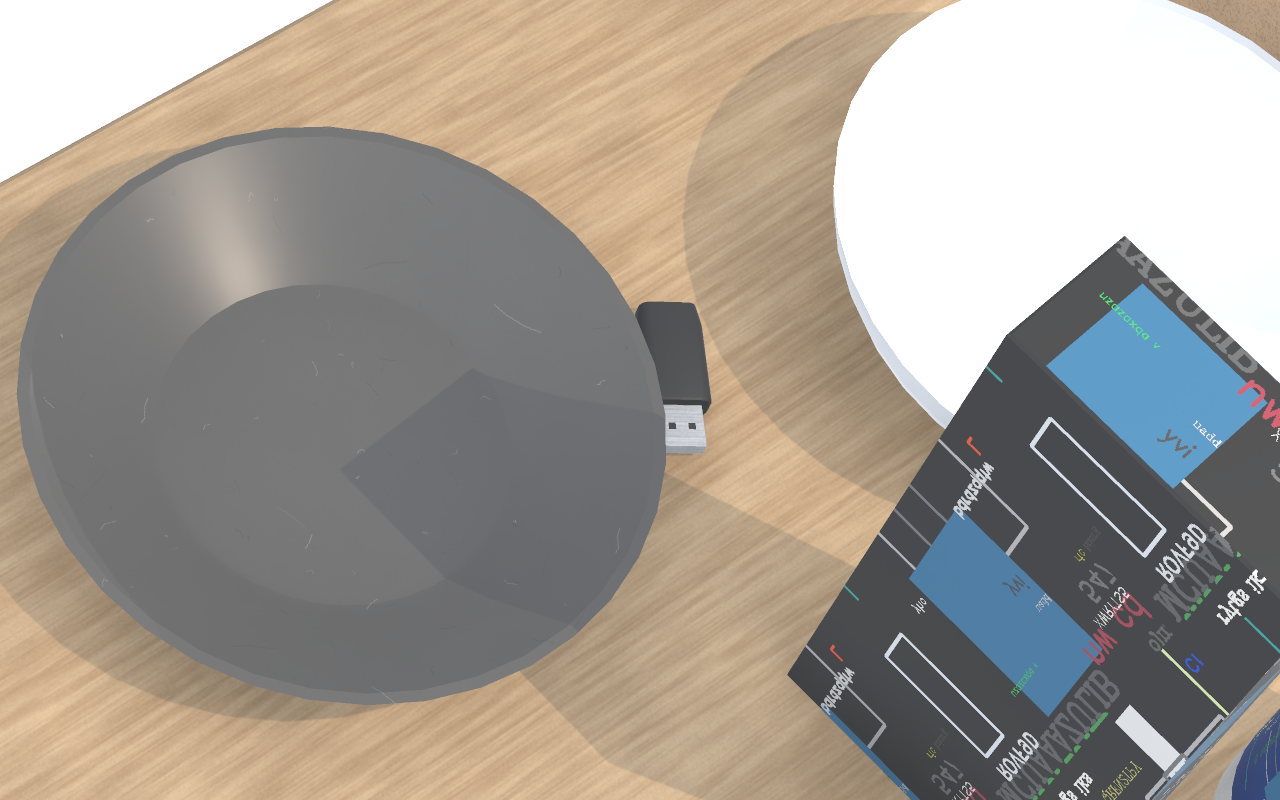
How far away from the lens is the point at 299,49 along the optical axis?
3.342 ft

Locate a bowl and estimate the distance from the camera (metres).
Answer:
(1054, 176), 1.052 metres

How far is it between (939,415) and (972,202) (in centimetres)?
9.7

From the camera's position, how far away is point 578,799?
932 mm

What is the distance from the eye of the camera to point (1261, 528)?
80.5cm

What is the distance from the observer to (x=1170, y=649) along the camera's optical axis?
0.837m

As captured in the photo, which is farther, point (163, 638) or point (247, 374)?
point (247, 374)

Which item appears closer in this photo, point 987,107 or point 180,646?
point 180,646

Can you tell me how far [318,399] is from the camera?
964 millimetres

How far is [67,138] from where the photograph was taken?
173.2 cm

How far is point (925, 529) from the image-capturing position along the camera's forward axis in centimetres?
87.9

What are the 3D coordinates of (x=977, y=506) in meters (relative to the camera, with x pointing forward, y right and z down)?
(0.859, 0.076, 0.024)

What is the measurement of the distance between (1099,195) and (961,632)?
0.658ft

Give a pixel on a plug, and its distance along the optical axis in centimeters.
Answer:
(678, 370), 98.6 centimeters

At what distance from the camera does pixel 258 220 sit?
0.975 meters

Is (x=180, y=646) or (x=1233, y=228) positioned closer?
(x=180, y=646)

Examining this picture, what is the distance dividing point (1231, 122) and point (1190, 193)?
0.022 metres

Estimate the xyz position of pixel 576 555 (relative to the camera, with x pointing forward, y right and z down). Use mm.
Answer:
(946, -16, 38)

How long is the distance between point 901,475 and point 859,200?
2.89 inches
